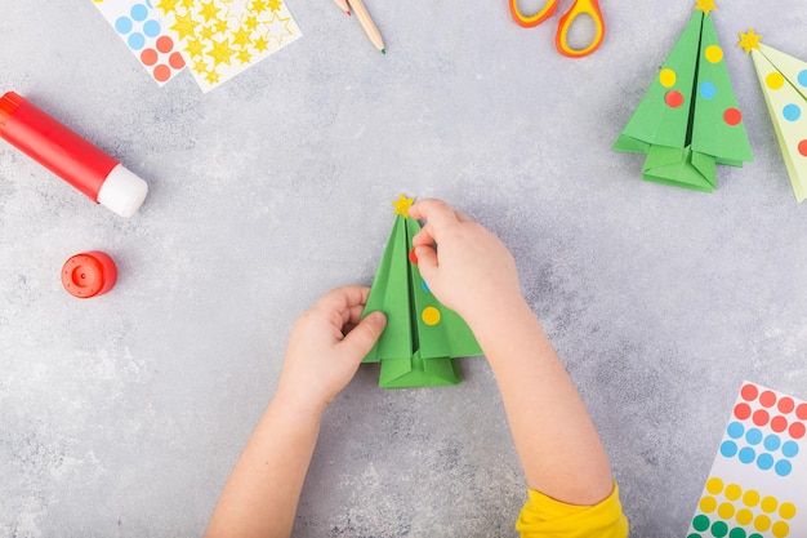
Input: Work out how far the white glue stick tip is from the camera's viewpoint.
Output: 671 mm
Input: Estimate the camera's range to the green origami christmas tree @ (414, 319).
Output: 681 mm
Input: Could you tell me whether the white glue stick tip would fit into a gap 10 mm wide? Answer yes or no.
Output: No
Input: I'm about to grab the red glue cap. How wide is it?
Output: 33 mm
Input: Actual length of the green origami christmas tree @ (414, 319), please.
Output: 108 mm
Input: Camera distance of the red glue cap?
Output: 679 mm
